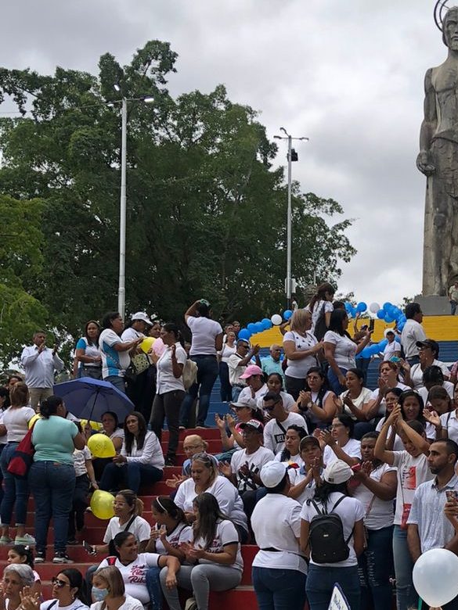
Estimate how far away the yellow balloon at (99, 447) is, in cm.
1307.0
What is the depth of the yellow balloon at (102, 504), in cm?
1268.0
